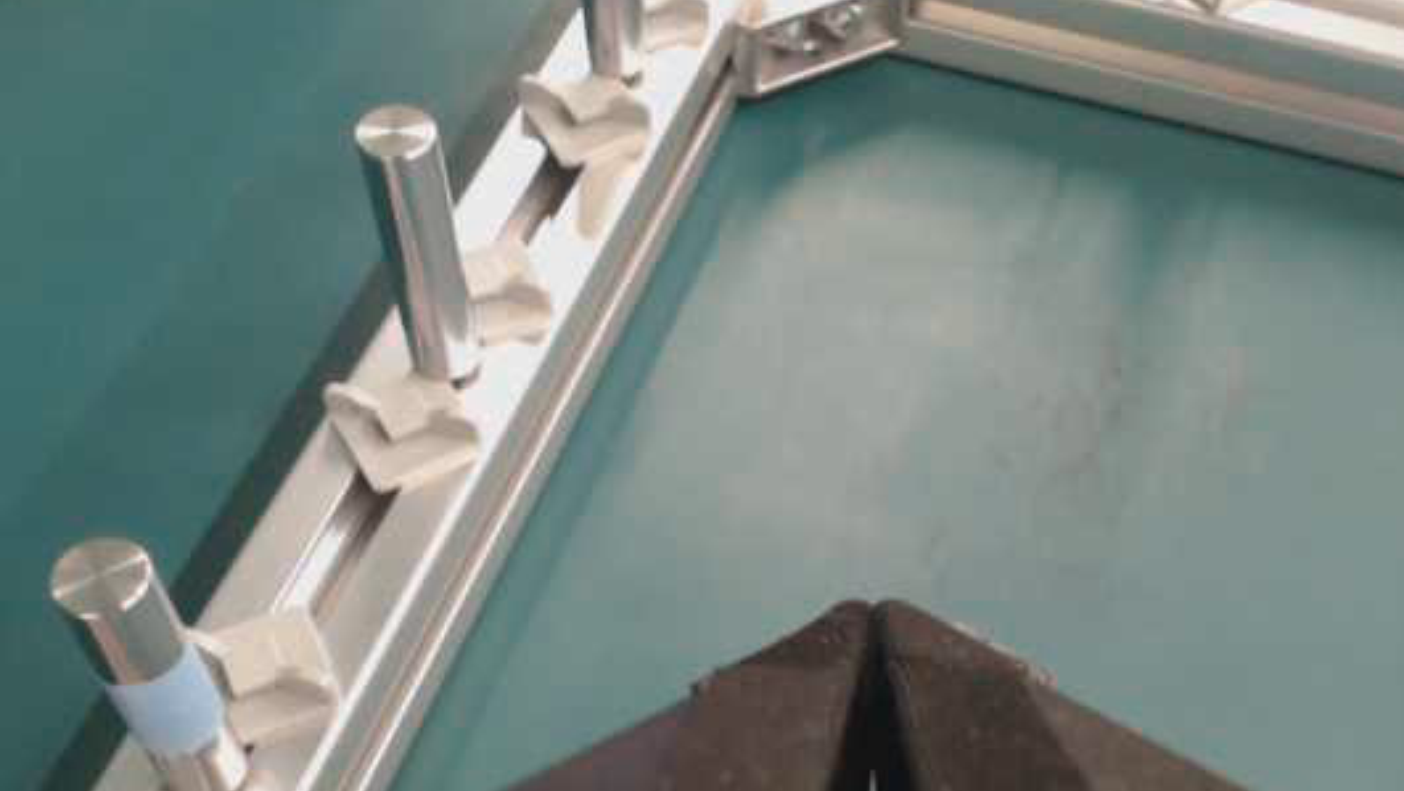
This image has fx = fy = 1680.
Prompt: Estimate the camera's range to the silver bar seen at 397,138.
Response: 24.3 cm.

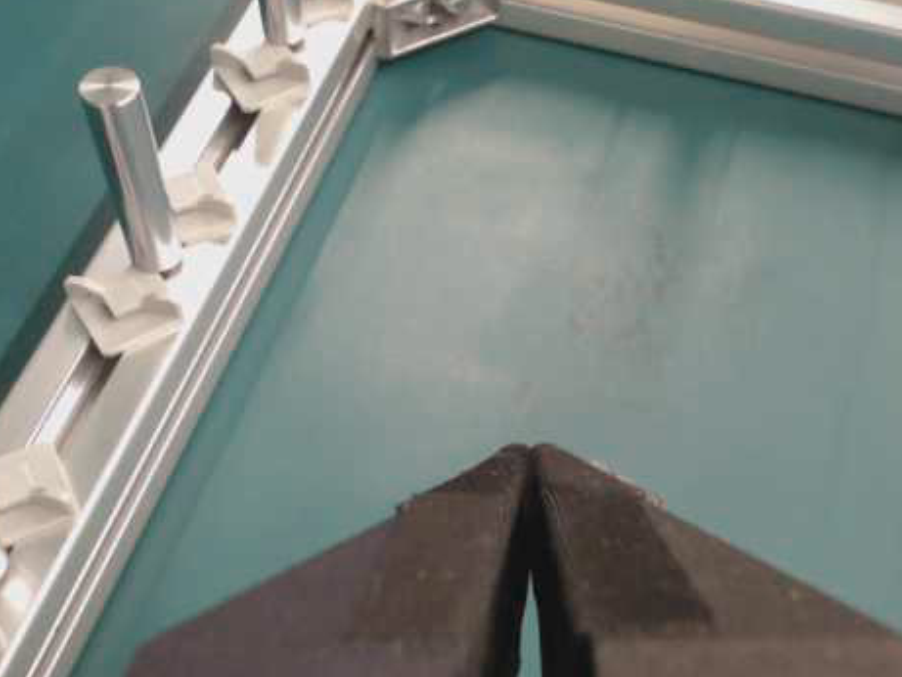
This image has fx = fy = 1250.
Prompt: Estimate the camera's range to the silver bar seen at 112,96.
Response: 24.0 cm.

